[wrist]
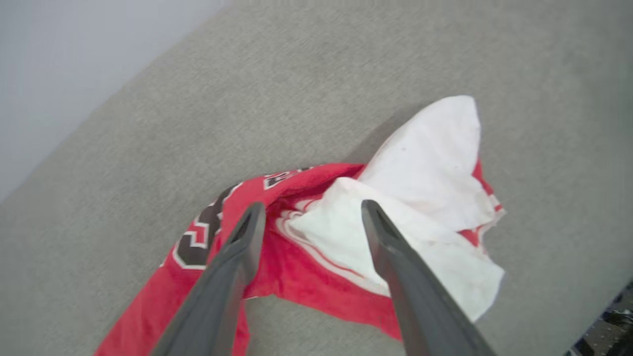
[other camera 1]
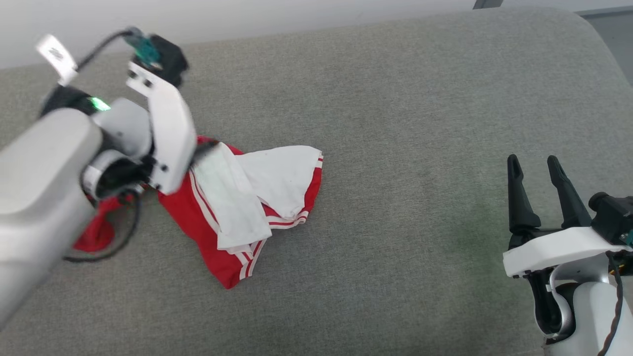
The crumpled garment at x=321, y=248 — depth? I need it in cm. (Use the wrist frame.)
16.4 cm
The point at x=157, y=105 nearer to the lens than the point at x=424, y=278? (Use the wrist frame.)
No
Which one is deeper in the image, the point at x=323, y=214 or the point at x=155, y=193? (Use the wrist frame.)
The point at x=155, y=193
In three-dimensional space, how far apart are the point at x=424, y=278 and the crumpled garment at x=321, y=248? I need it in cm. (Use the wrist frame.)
10.5 cm
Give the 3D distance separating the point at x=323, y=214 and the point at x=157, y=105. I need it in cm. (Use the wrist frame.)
20.4 cm
